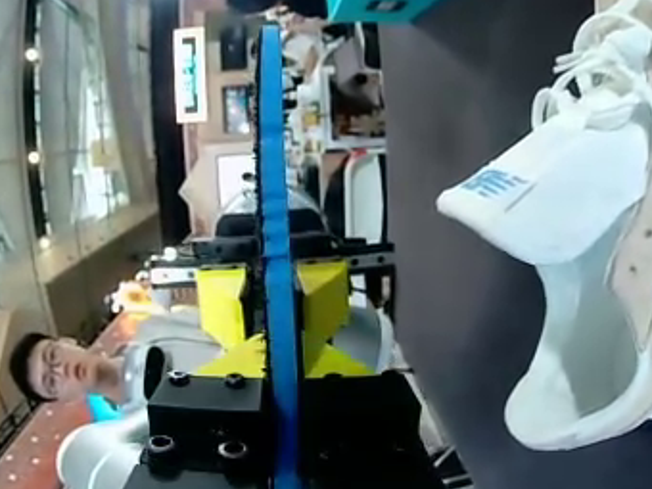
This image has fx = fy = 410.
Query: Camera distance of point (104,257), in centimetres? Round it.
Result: 614 centimetres
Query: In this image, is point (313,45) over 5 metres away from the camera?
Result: No
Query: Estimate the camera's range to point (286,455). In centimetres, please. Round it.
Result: 9 centimetres
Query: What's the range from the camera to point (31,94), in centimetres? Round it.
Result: 453 centimetres
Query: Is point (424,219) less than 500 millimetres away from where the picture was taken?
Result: No
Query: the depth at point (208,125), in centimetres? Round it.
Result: 604 centimetres
